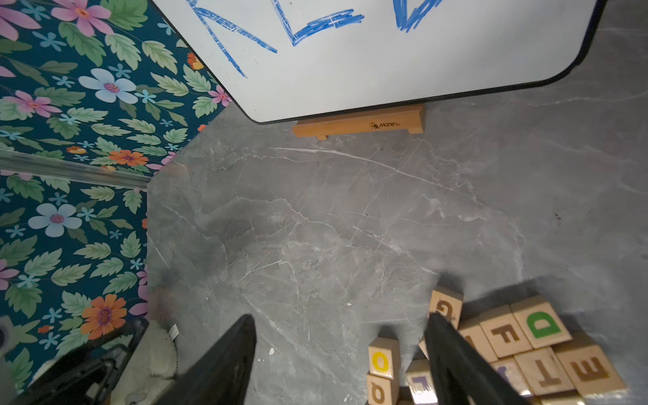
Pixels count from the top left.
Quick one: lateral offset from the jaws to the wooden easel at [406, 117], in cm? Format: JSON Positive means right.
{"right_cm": 7.9}

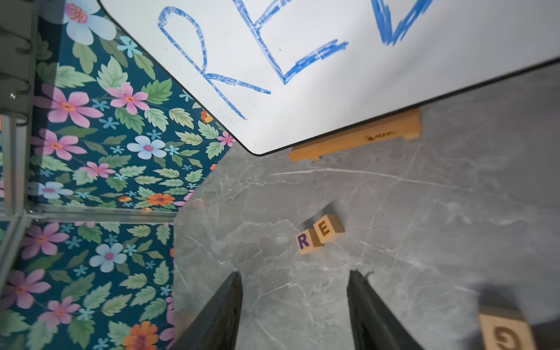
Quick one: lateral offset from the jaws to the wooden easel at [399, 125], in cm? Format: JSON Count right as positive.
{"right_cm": 12.3}

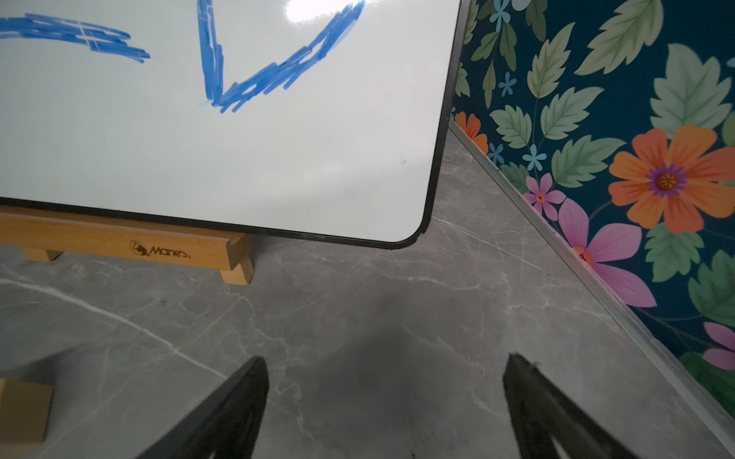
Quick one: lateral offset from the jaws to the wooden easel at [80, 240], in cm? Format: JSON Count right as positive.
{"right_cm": -19.1}

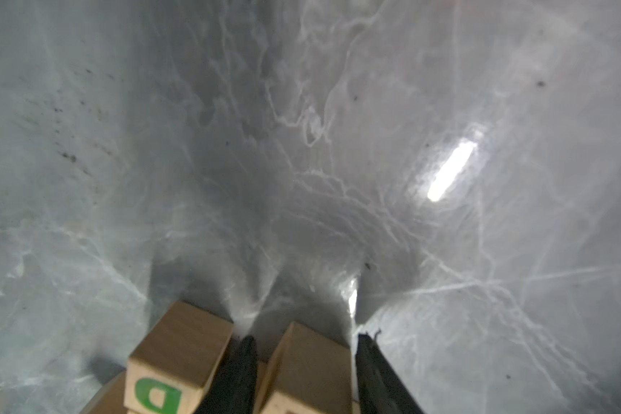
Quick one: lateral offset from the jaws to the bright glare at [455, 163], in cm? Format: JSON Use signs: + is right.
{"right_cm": 4.8}

